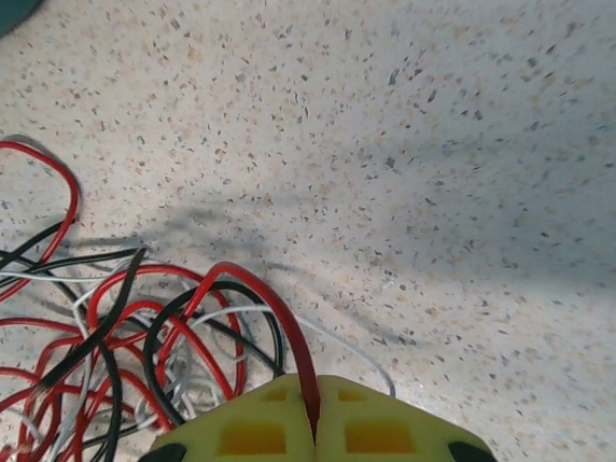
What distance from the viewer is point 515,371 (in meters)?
0.149

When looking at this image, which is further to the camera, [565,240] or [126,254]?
[126,254]

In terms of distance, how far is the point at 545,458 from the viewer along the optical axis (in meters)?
0.146

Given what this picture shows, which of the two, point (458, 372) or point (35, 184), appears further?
point (35, 184)

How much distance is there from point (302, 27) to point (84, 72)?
105 millimetres

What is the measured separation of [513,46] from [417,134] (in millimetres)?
44

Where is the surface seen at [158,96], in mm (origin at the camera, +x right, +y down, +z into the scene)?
(-65, -59, 186)

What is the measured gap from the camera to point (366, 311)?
0.533 ft

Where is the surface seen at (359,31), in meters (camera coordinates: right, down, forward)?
(0.020, -0.077, 0.163)

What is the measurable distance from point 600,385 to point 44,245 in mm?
240

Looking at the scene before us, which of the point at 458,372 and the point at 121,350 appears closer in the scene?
the point at 458,372

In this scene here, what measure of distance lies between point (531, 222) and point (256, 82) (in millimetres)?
118

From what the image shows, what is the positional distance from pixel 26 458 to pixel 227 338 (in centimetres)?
12.5

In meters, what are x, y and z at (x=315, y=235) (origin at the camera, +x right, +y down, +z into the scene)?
(0.003, 0.002, 0.168)

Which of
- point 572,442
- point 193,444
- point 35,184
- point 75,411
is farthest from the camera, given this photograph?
point 35,184

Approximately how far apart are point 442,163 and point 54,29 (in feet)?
0.620

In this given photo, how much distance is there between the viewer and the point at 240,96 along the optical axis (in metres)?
0.176

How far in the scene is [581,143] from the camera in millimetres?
143

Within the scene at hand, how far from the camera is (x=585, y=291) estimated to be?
0.469 feet

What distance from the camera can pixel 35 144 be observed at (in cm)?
20.4

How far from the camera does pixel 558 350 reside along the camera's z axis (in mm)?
145

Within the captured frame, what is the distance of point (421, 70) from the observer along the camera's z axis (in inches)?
6.18

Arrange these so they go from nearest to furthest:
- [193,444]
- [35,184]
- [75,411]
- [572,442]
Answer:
[193,444], [572,442], [75,411], [35,184]
